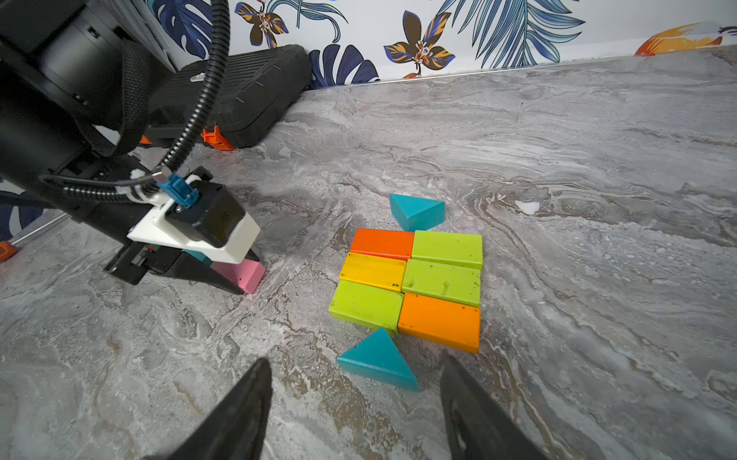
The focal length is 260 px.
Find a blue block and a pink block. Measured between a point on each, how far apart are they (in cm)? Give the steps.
Blue block: pixel (418, 213), depth ≈ 25.3 cm
Pink block: pixel (247, 272), depth ≈ 27.2 cm
Offset in the image plane ≈ 18.6 cm
Depth offset = 27.2 − 25.3 = 1.9 cm
Straight-line distance = √(offset in the image plane² + depth offset²) = √(18.6² + 1.9²) = 18.7 cm
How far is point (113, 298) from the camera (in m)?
0.308
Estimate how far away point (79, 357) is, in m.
0.264
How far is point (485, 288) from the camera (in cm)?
22.3
